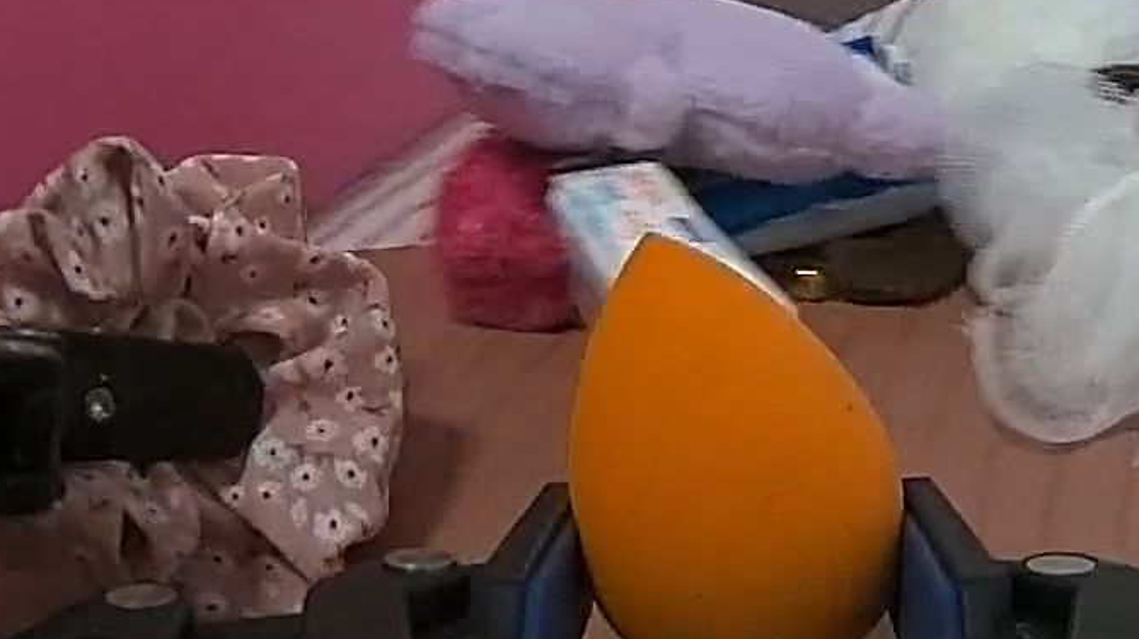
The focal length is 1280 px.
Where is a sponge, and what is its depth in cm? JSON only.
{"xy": [727, 474], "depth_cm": 11.5}
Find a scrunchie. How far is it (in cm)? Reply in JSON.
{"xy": [328, 394], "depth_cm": 17.5}
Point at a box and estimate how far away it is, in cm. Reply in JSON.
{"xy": [36, 31], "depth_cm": 20.8}
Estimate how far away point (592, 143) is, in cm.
22.9
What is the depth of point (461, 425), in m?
0.214
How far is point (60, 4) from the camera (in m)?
0.214
